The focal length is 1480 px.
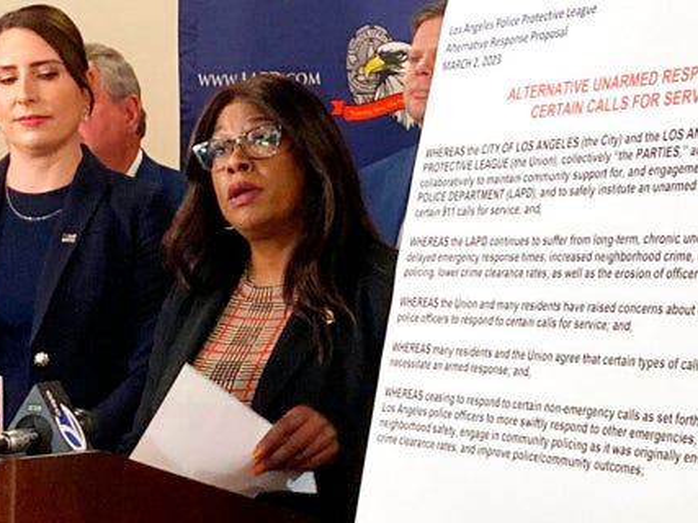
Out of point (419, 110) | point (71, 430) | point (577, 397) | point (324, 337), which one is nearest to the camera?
point (577, 397)

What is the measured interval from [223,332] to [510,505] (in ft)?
3.90

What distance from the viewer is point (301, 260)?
2738 millimetres

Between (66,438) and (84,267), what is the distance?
1174 mm

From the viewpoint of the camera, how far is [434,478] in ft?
5.71

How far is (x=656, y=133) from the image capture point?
5.27 ft

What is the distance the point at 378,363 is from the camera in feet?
8.68

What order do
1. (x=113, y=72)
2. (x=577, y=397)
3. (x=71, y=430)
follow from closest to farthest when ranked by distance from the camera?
(x=577, y=397) → (x=71, y=430) → (x=113, y=72)

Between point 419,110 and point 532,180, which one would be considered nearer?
point 532,180

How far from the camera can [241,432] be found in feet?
7.59

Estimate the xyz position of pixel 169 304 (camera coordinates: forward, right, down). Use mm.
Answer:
(2892, -352, 85)

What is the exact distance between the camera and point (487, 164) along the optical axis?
1790mm

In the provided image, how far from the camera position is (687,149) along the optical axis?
157 cm

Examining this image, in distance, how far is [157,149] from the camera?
15.4 ft

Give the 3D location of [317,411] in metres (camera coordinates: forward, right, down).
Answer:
(2.57, -0.05, 0.26)

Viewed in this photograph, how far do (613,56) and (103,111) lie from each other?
8.94ft

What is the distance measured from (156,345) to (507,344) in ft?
4.29

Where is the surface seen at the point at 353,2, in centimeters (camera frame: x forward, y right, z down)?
(372, 1, -65)

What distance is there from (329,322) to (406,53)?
116cm

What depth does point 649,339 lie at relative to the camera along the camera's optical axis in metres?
1.56

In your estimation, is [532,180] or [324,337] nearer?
[532,180]

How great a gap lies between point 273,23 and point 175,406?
1.84 metres

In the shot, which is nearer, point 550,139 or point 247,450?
point 550,139
